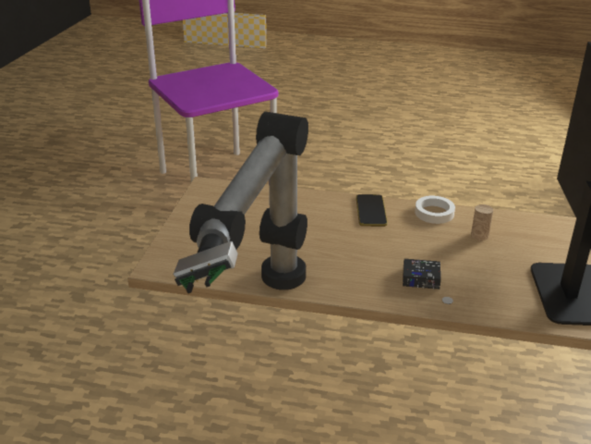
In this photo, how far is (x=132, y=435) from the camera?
2.089m

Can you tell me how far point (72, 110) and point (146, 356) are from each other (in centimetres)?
206.2

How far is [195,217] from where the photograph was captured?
4.714 ft

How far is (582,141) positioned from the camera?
5.430ft

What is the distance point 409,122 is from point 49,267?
2.020m

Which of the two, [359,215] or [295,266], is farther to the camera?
[359,215]

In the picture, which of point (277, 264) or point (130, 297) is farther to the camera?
point (130, 297)

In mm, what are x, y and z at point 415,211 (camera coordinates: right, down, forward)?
(322, -29, 1969)

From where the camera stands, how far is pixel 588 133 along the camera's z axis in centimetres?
161.5

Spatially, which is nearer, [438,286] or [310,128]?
[438,286]

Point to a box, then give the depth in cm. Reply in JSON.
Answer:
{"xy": [421, 274], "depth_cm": 168.4}

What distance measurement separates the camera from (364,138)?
3717 millimetres

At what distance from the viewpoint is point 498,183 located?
10.928 feet

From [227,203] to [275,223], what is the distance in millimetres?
191

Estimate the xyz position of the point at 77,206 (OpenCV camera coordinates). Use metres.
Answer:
(-0.937, -0.065, 3.140)

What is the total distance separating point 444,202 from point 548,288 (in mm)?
404

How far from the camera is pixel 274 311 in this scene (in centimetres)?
255.8

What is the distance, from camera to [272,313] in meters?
2.549
